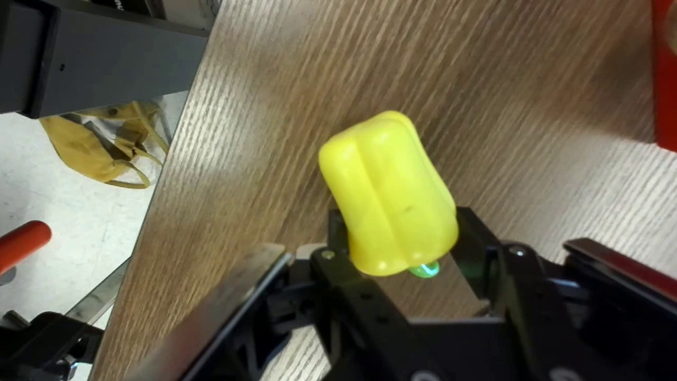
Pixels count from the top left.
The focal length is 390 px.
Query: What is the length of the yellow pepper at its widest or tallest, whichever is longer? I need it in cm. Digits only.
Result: 6.4
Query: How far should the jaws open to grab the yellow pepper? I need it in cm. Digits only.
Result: 4.4
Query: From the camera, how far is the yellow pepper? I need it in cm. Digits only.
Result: 15.8
